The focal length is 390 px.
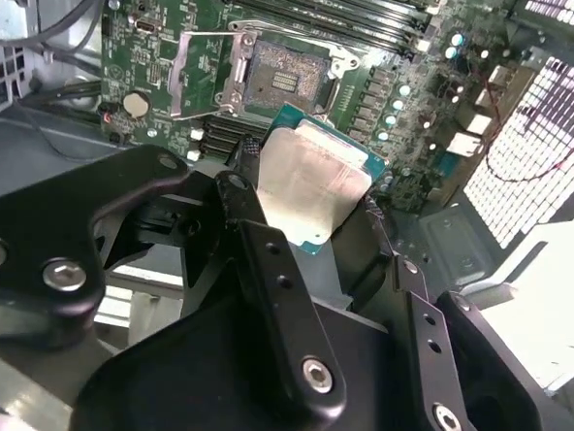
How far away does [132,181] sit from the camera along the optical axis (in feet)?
0.289

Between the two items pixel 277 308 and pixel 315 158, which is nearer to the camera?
pixel 277 308

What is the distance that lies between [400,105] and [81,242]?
28.7cm

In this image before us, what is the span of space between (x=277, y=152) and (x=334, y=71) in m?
0.183

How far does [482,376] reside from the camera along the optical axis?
9.7 cm

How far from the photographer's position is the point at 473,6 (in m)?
0.271

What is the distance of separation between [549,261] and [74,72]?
14.90 inches

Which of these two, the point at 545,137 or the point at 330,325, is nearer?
the point at 330,325

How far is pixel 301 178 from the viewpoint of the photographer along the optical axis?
0.142 m

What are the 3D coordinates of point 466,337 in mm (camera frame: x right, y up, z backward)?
(48, -33, -105)

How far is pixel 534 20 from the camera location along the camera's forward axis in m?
0.249

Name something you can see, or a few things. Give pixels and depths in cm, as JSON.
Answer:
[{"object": "cpu cover", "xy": [207, 69], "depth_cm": 29.7}]

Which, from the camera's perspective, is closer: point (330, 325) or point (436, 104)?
point (330, 325)

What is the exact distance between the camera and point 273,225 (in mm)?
154

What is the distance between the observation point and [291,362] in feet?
0.200

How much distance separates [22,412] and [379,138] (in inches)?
12.38

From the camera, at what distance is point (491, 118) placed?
0.961 feet

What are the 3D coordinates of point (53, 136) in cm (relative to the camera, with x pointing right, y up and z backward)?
(-19.6, 6.7, -31.6)
